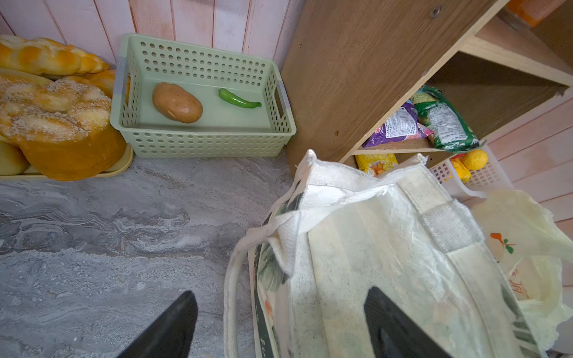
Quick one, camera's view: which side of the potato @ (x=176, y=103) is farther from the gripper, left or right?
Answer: left
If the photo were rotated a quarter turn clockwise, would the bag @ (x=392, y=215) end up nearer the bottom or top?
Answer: bottom
